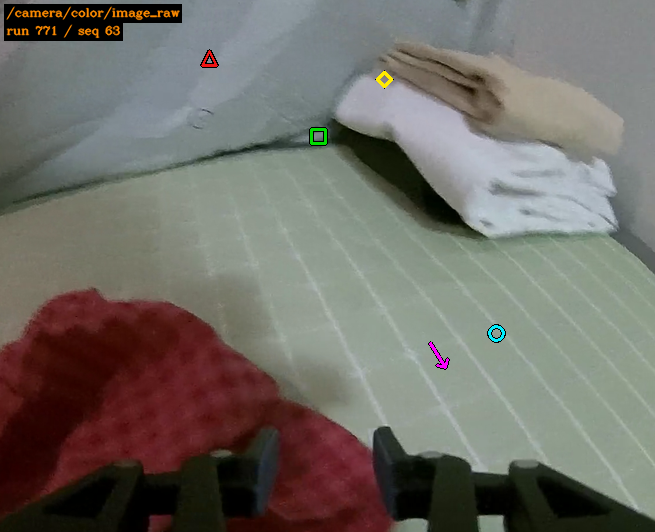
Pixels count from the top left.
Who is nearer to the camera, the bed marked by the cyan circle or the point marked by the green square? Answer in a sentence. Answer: In this photo, of the bed marked by the cyan circle and the point marked by the green square, the one closer to the camera is the bed marked by the cyan circle.
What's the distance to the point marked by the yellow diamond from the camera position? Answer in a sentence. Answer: The picture puts the point marked by the yellow diamond at a depth of 0.500 meters.
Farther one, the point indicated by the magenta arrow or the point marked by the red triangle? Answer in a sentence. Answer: Of the point indicated by the magenta arrow and the point marked by the red triangle, the more distant from the viewpoint is the point marked by the red triangle.
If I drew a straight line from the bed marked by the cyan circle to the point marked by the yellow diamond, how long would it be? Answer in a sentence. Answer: The actual distance between the bed marked by the cyan circle and the point marked by the yellow diamond is close to 0.349 meters.
